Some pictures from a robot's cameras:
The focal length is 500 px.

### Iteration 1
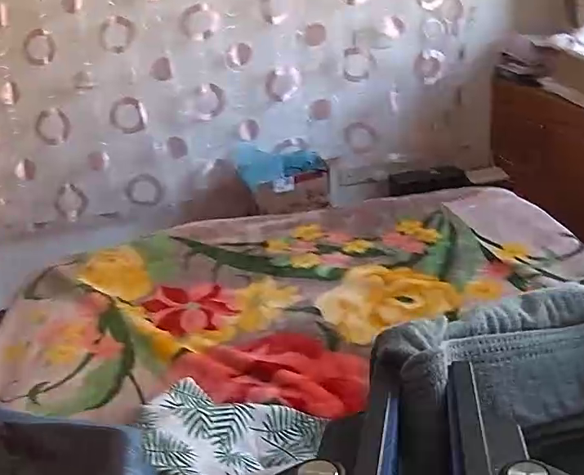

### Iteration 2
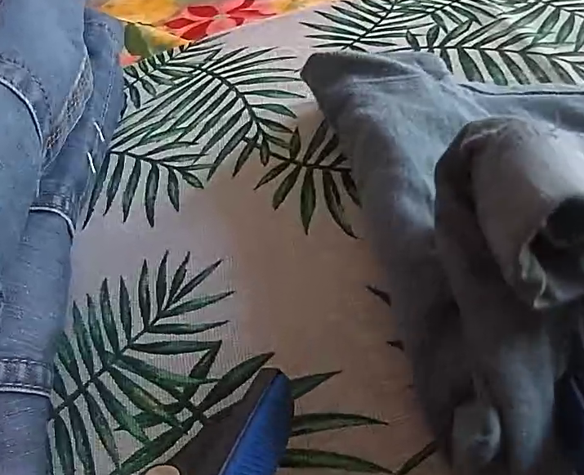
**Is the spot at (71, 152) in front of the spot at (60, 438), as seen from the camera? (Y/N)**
N

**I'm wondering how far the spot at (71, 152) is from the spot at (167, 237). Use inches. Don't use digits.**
two inches

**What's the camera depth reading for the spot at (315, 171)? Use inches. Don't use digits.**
eight inches

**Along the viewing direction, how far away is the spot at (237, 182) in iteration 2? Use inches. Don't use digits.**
eight inches

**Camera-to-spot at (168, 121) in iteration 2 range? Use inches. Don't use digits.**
ten inches

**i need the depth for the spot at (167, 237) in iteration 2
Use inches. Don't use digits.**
eight inches

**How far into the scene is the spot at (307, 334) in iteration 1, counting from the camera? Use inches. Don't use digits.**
forty inches

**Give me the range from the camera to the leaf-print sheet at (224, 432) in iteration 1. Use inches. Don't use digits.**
twenty-seven inches

